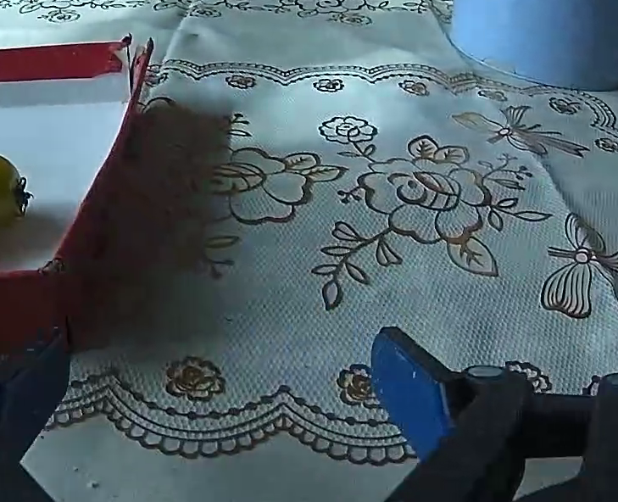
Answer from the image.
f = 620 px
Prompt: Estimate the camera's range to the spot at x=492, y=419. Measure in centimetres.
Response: Roughly 8.3 centimetres.

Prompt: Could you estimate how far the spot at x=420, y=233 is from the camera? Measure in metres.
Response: That's 0.259 metres.

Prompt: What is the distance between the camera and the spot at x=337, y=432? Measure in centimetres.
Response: The camera is 17.9 centimetres from the spot at x=337, y=432.

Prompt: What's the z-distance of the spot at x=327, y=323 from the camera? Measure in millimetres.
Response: Depth: 215 millimetres.

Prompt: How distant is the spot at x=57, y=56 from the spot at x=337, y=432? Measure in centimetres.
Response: roughly 25.0 centimetres

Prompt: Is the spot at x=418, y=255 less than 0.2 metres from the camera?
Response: No

